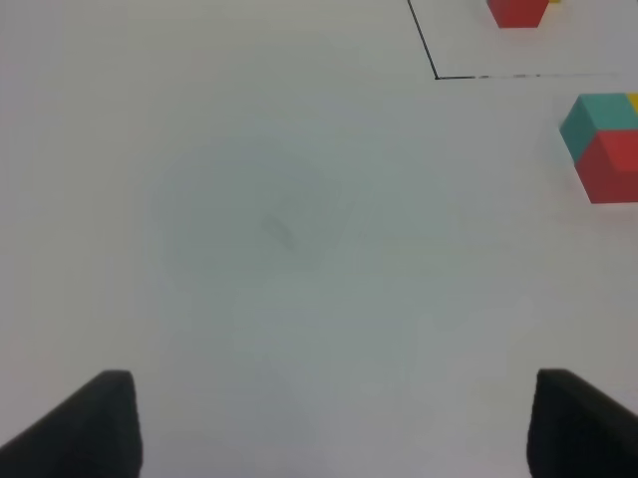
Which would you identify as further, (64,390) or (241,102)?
(241,102)

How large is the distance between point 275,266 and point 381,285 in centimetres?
7.0

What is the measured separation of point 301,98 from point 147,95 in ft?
0.40

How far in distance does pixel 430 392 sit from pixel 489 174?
18.2 cm

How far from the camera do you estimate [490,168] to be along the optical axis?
0.46 meters

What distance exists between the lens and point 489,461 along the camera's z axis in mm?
331

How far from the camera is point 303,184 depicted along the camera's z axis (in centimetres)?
43.9

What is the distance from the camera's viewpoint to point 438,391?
1.159 feet

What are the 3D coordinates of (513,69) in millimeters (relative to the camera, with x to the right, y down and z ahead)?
(169, -144, 528)

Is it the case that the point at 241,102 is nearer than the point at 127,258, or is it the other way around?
the point at 127,258

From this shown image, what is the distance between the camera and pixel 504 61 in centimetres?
53.3

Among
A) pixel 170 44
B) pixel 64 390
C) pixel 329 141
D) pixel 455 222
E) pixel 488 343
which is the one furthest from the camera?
pixel 170 44

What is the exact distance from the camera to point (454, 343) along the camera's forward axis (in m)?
0.37

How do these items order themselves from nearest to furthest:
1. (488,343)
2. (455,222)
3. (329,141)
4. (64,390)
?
(64,390), (488,343), (455,222), (329,141)

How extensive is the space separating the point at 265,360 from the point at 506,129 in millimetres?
271

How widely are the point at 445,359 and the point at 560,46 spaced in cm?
33.8

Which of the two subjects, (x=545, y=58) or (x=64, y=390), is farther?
(x=545, y=58)

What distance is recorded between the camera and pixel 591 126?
0.45 meters

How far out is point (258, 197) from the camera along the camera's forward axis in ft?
1.41

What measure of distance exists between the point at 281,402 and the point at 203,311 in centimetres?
7.6

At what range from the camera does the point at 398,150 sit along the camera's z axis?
46.4cm

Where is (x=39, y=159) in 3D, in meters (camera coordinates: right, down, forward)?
(-0.199, -0.054, 0.438)

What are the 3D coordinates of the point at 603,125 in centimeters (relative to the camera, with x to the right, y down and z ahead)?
(20.7, -7.9, 44.3)
